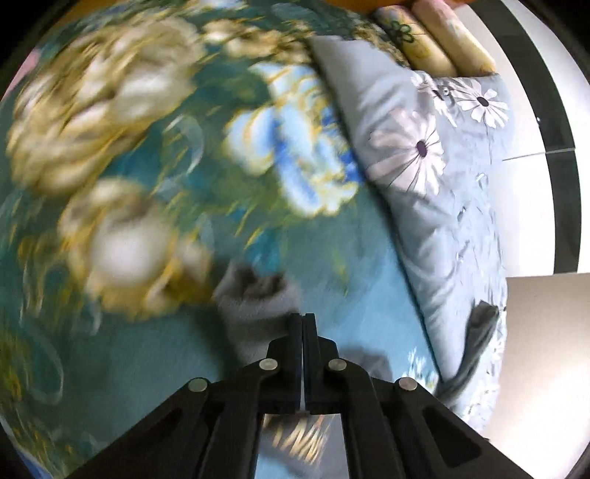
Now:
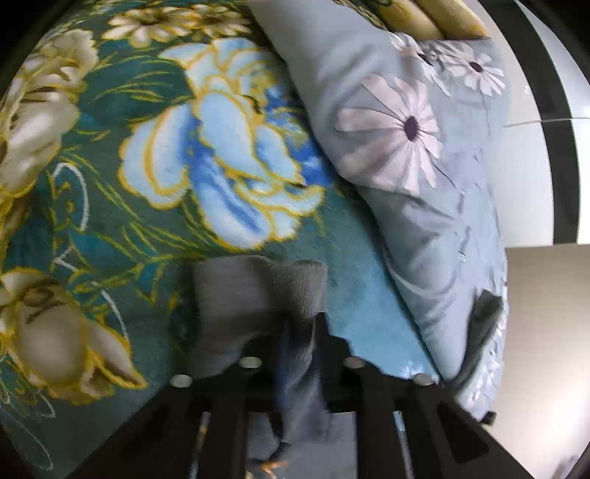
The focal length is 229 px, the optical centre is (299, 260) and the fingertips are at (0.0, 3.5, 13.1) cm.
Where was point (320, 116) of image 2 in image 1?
[359, 133]
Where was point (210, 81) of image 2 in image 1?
[285, 96]
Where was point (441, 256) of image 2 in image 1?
[442, 246]
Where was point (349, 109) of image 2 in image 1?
[379, 131]
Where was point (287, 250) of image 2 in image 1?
[331, 222]
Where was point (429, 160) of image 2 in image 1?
[434, 173]
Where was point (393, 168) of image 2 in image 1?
[406, 175]
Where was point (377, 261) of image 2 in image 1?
[392, 246]
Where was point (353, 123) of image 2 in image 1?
[381, 141]
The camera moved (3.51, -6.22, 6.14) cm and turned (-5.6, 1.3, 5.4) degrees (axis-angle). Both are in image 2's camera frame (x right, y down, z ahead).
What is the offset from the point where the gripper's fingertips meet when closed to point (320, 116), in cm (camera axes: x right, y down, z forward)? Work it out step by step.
Match in image 1: (359, 133)
Lens distortion: too large to triangulate
Depth: about 17.5 cm
Right of the camera: about 1.9 cm
Down from the camera: about -13.0 cm
From the fingertips = (right, down, depth) - fingertips = (1.9, -13.0, 17.5) - (0.0, 3.5, 13.1) = (1.9, -16.5, 4.4) cm
Between the fingers? no
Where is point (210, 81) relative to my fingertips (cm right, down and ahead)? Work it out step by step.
Match in image 1: (285, 96)
Lens distortion: too large to triangulate
Depth: about 13.6 cm
Right of the camera: about -7.5 cm
Down from the camera: about -15.0 cm
From the fingertips = (right, down, depth) - fingertips = (-7.5, -15.0, 13.6) - (0.0, 3.5, 13.1) = (-7.5, -18.5, 0.5) cm
Between the fingers? no
